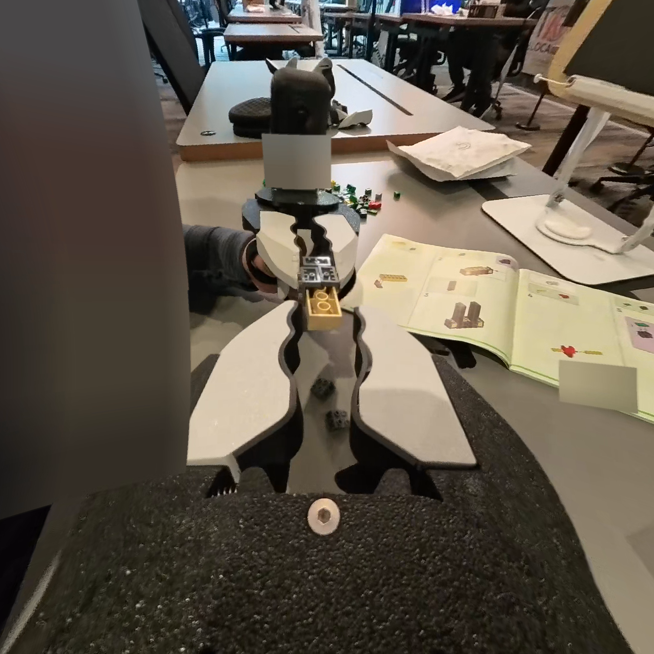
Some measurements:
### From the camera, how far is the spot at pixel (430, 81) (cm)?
The spot at pixel (430, 81) sits about 333.6 cm away.

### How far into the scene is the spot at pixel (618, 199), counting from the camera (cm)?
About 193.6 cm.

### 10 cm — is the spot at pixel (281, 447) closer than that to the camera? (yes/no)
Yes.

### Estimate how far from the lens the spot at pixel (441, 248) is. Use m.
0.399 m.

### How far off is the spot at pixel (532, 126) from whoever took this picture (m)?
Around 2.923 m.

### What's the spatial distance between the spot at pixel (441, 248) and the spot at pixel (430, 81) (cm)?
Somewhere around 423.3 cm.

